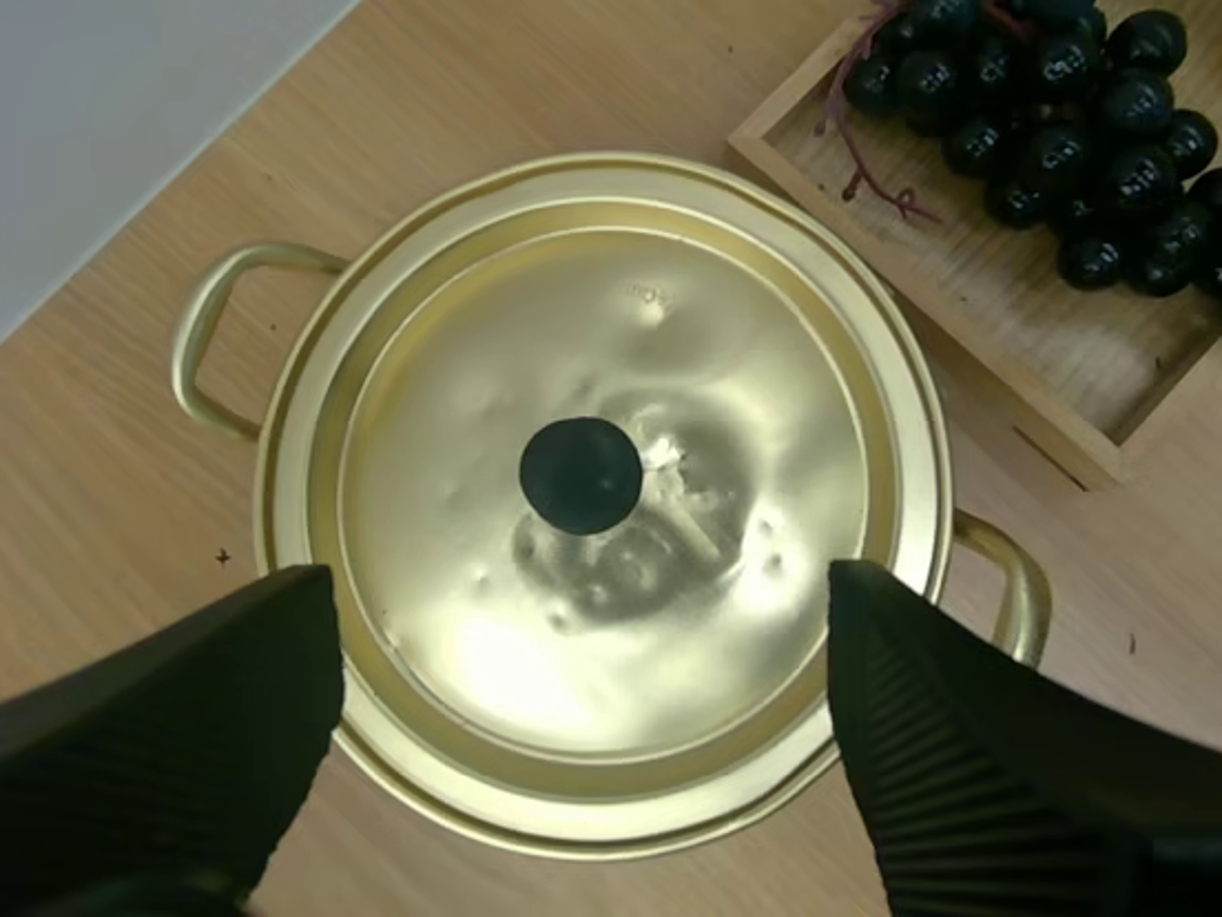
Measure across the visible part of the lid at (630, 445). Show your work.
Real span ≈ 17.2 cm
Endpoints: (408, 801), (782, 204)
Apparent span = √((782 − 408)² + (801 − 204)²) = 704 px
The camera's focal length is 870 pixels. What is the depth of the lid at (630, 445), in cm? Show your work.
Distance from the camera = focal length × real span ÷ apparent span = 870 × 17.2 ÷ 704 = 21.3 cm
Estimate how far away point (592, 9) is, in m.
0.32
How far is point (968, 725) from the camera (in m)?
0.07
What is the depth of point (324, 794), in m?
0.27
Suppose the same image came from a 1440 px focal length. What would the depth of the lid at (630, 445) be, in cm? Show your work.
Distance from the camera = focal length × real span ÷ apparent span = 1440 × 17.2 ÷ 704 = 35.2 cm
